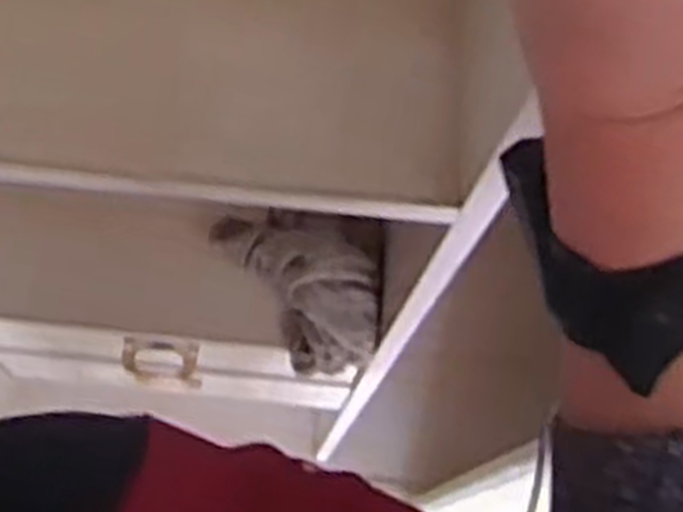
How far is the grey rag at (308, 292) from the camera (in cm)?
96.1
